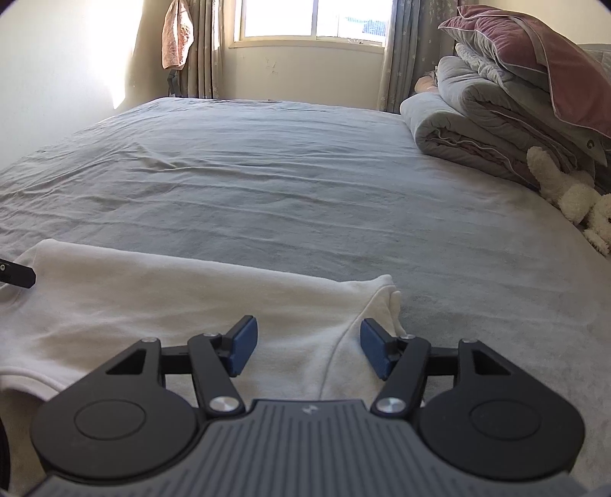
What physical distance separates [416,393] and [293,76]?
2598 mm

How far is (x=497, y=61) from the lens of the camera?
443 millimetres

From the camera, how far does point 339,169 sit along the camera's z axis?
476mm

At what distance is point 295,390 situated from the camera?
0.148 m

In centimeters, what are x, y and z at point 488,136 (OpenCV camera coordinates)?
(45.2, -29.5, 56.3)

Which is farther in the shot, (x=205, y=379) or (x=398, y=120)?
(x=398, y=120)

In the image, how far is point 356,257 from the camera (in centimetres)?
27.8

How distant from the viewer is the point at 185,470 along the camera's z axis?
36mm

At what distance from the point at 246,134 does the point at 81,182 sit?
41.6 cm

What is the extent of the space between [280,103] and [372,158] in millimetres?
920

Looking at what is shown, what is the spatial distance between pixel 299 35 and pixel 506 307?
2665mm

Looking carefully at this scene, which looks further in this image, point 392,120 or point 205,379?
point 392,120

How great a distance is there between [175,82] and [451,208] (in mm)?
2612

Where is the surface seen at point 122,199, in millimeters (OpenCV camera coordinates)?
(-278, -82, 354)

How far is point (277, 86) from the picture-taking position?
7.176ft

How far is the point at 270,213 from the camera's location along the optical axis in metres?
0.337

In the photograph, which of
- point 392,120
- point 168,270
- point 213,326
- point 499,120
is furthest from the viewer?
point 392,120

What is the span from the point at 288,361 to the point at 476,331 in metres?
0.154

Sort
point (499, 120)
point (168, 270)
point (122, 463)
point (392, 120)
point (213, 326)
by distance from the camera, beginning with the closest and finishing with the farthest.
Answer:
point (122, 463) < point (213, 326) < point (168, 270) < point (499, 120) < point (392, 120)

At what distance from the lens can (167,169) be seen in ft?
1.483

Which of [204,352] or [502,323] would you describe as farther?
[502,323]

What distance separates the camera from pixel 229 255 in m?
0.265

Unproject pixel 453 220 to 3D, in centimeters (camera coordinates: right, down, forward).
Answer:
(20.3, -4.6, 35.7)
